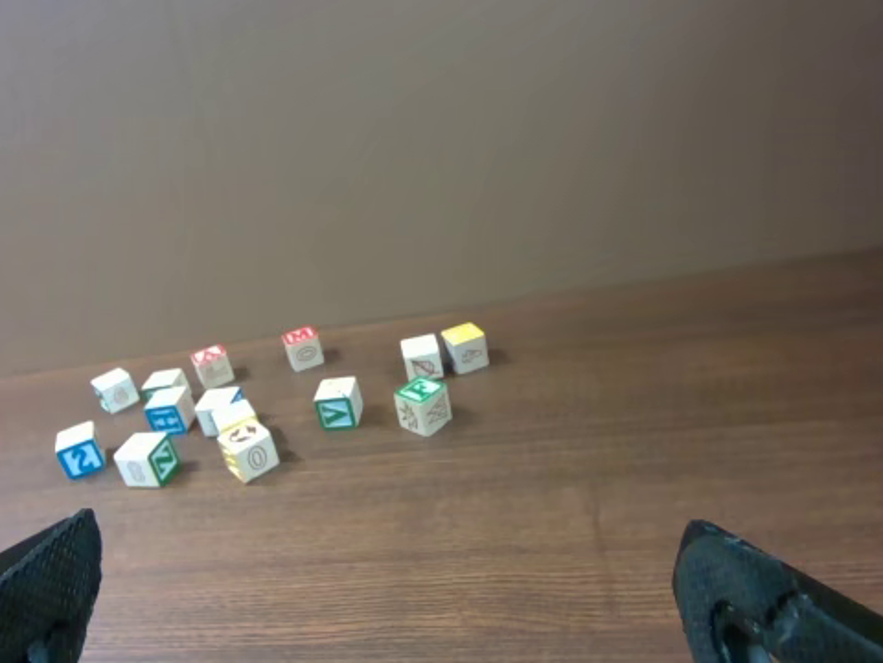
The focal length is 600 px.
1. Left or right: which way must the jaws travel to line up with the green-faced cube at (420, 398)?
right
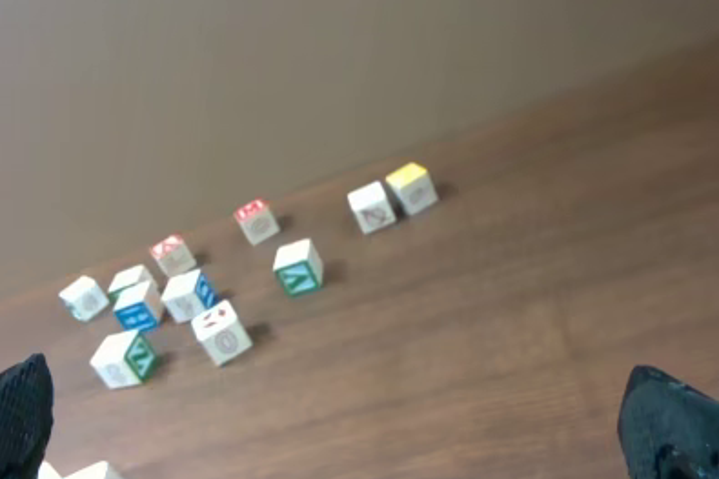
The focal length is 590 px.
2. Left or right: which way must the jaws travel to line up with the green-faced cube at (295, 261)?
left
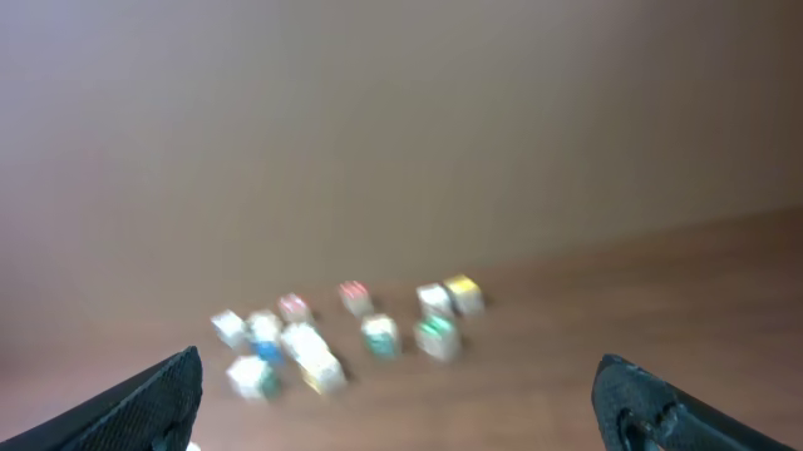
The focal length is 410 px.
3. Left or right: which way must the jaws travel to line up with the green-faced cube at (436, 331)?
right
